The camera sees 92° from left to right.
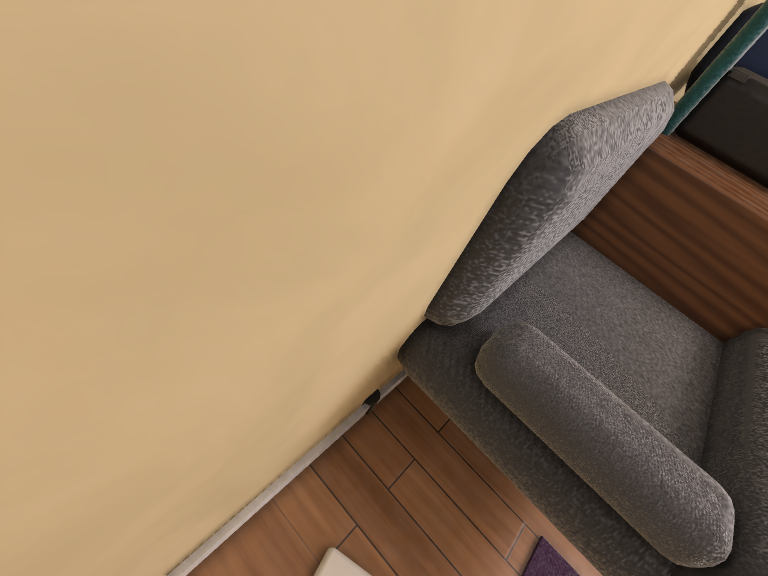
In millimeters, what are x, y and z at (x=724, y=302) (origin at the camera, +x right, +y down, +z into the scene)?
(1071, 46, 1177)

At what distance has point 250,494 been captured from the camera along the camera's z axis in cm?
87.3

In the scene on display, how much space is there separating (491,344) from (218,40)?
2.473ft

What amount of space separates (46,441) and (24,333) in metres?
0.11

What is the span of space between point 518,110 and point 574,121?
229mm

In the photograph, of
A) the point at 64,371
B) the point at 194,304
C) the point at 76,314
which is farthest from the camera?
the point at 194,304

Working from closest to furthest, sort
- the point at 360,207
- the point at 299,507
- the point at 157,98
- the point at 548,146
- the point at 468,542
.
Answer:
the point at 157,98
the point at 360,207
the point at 548,146
the point at 299,507
the point at 468,542

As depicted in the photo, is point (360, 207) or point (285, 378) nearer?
point (360, 207)

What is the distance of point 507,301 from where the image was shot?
104.1 cm

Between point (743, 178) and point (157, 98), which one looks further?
point (743, 178)

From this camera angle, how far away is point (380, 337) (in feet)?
2.37

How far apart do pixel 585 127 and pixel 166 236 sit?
0.64 meters

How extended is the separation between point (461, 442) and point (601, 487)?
59.8 centimetres

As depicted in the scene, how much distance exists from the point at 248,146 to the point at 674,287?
4.874ft

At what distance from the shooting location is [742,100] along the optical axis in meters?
1.15

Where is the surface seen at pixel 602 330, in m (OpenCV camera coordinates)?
(0.632, 0.123, 1.084)

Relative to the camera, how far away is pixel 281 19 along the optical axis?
0.16m

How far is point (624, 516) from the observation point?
716 mm

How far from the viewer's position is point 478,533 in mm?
1109

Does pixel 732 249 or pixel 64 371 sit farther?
pixel 732 249

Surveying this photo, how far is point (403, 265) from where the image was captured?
517mm

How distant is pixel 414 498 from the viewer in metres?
1.12

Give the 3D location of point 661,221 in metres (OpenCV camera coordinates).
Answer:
(0.888, -0.213, 1.199)
